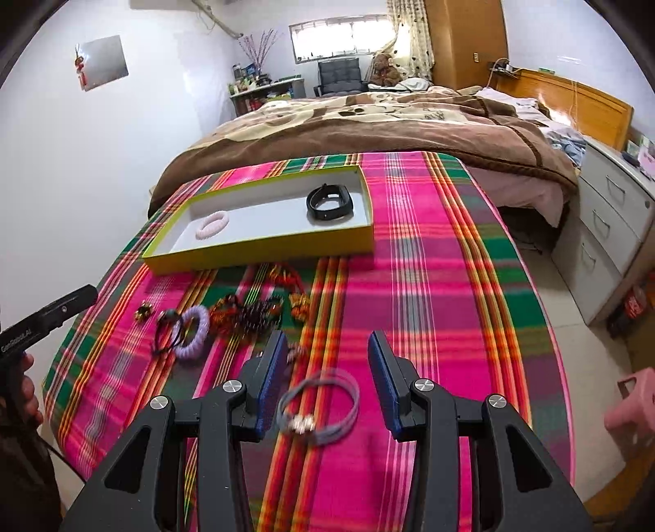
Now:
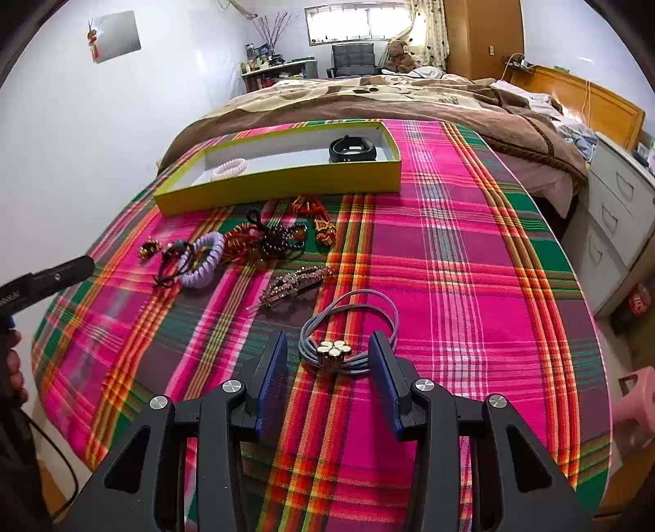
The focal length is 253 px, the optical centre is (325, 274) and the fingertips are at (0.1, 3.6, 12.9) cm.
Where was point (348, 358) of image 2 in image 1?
[317, 430]
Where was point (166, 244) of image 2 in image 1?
[158, 310]
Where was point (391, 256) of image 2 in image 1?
[360, 331]
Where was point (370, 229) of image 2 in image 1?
[342, 301]
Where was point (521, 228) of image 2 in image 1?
[496, 282]
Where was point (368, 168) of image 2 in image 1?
[340, 234]
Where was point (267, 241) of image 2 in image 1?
[247, 319]
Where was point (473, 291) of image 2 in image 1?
[436, 362]
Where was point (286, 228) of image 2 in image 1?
[264, 302]
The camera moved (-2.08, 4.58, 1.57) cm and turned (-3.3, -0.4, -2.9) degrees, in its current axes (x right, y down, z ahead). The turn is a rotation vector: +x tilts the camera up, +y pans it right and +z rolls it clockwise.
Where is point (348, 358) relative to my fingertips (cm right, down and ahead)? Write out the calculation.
In image 1: (317, 430)
Lens distortion: too large to triangulate
Depth by eye ≈ 12.6 cm
Right of the camera = (x - centre x) * depth / focal length = (348 - 325) * 12.6 / 253 = 1.1 cm
Down from the camera = (y - centre y) * depth / focal length = (358 - 274) * 12.6 / 253 = 4.2 cm
Offset = (right, down, depth) - fingertips = (1.1, 4.2, 12.6) - (0.1, 3.6, 12.9) = (1.0, 0.6, -0.3) cm
Between the fingers? yes
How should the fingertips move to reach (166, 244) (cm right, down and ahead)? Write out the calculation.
In image 1: (158, 310)
Lens distortion: too large to triangulate
Depth by eye ≈ 20.3 cm
Right of the camera ≈ -15.0 cm
Down from the camera ≈ -2.8 cm
Offset = (right, down, depth) - fingertips = (-15.0, -2.8, 20.3) - (0.1, 3.6, 12.9) = (-15.1, -6.4, 7.4) cm
Between the fingers? no
